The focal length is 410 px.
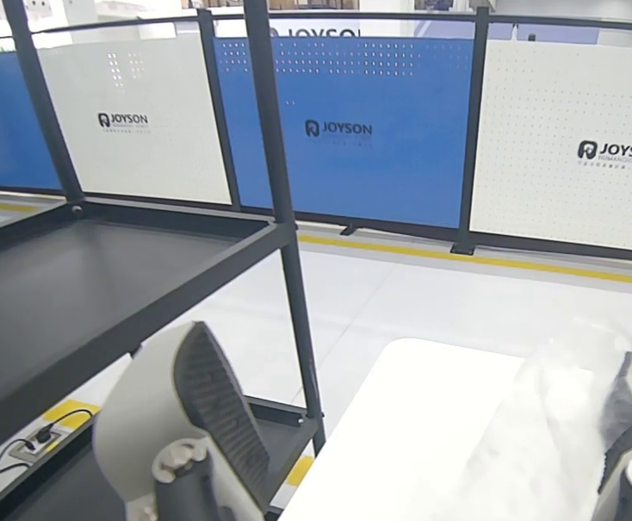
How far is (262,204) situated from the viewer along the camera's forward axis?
280.4cm

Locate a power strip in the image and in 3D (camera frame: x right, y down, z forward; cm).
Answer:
(40, 437), at (-79.4, 51.0, 128.4)

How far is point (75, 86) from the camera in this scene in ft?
10.089

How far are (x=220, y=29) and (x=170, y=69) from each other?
0.385 metres

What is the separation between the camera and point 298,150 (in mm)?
2599

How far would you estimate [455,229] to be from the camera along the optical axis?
2.357m

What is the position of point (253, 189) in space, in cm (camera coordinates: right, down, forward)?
(-36.8, -42.3, 278.8)

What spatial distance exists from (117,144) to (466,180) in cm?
224.1

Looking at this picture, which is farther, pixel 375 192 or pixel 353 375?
pixel 375 192

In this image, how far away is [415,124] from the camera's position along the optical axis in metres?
2.263

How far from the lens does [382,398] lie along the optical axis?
40.1cm

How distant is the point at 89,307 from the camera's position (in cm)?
44.8

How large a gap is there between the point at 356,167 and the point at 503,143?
2.707 ft

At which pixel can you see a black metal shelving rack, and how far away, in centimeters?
[74, 269], 53.6 centimeters

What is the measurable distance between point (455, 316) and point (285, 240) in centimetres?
134.2

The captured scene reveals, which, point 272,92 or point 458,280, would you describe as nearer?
point 272,92

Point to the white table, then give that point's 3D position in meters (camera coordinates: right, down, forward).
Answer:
[383,416], at (0.062, 0.149, 0.378)

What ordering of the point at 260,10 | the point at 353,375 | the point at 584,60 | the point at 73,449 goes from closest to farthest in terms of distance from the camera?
the point at 260,10
the point at 73,449
the point at 353,375
the point at 584,60

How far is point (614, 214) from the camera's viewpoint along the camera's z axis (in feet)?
6.436

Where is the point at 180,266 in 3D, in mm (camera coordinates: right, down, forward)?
(-152, 9, 521)
